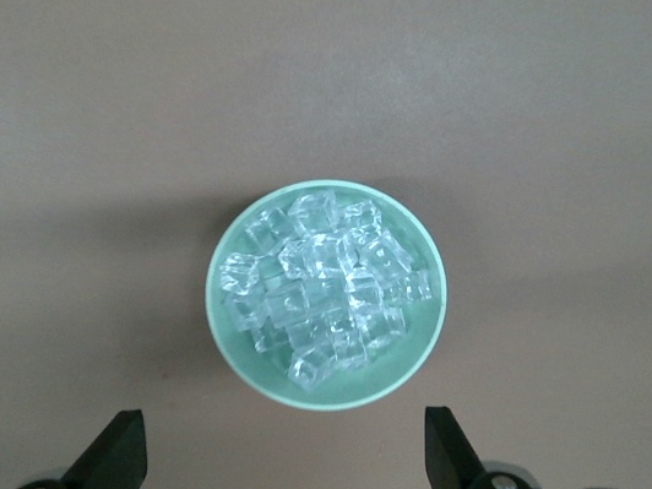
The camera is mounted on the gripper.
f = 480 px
<question>Estimate the distance that separates the bowl at (243,373) and point (60,90). A rough figure will do.</question>
<answer>206 millimetres.</answer>
<question>Does the camera see the bowl at (243,373) from a shorter distance than point (179,333)? (Y/N)</question>
<answer>Y.</answer>
<question>If I drew a straight line from point (287,173) to point (179,333), how long would it be? A rough figure will do.</question>
<answer>131 millimetres.</answer>
